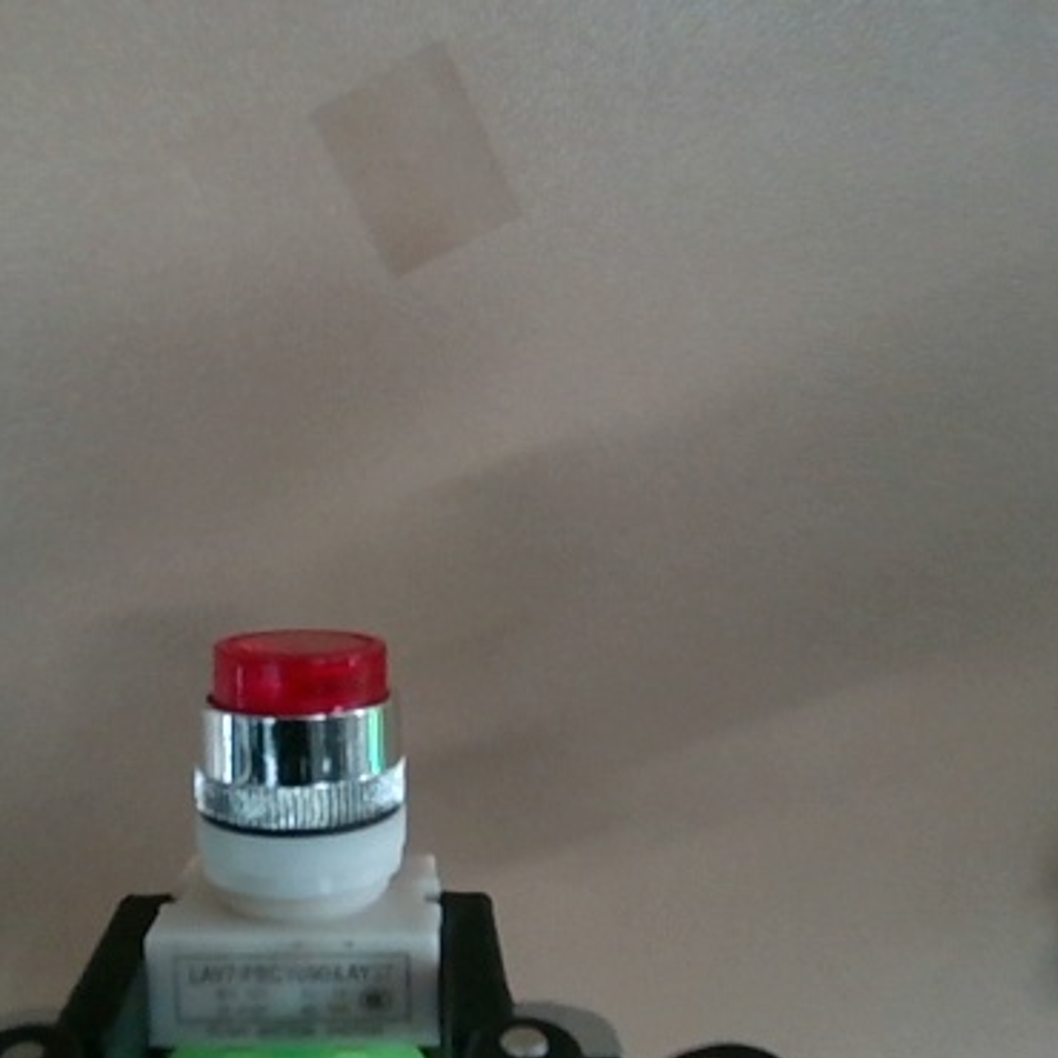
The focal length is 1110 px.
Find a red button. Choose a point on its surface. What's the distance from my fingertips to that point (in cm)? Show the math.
Where the fingertips would meet: pixel (305, 957), depth ≈ 16.4 cm
Red button: pixel (267, 670), depth ≈ 14.8 cm
Ahead = object depth - fingertip depth = 14.8 - 16.4 = -1.6 cm
Right of the fingertips ≈ -0.4 cm
Down from the fingertips ≈ -4.5 cm
Straight-line distance = √(ahead² + right² + down²) = √((-1.6)² + (-0.4)² + (-4.5)²) = 4.8 cm
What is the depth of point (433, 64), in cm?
17.5
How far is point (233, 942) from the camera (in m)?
0.143
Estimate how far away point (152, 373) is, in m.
0.190
